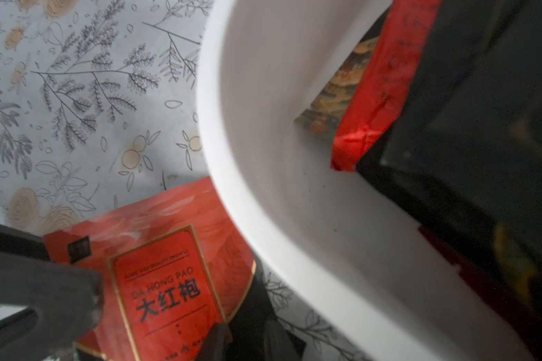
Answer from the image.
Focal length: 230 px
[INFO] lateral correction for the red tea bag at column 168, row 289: left
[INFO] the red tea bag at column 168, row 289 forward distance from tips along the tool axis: 0.4 in
